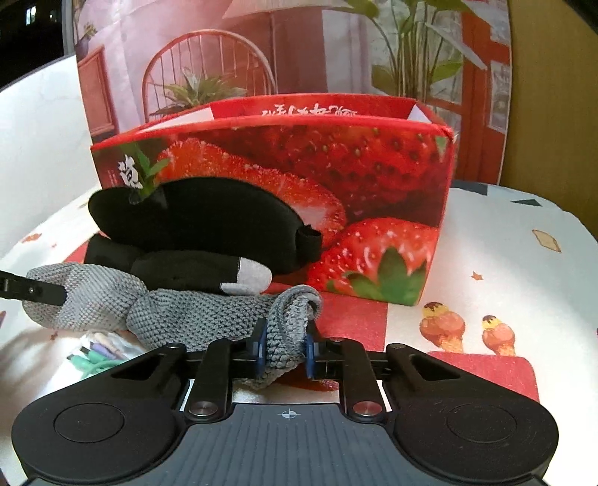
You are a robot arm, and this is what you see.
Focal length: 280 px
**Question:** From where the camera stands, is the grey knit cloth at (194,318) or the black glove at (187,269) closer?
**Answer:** grey knit cloth

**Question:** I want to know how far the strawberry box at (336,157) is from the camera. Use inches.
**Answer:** 5.8

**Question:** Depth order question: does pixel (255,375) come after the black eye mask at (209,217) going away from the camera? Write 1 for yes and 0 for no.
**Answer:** 0

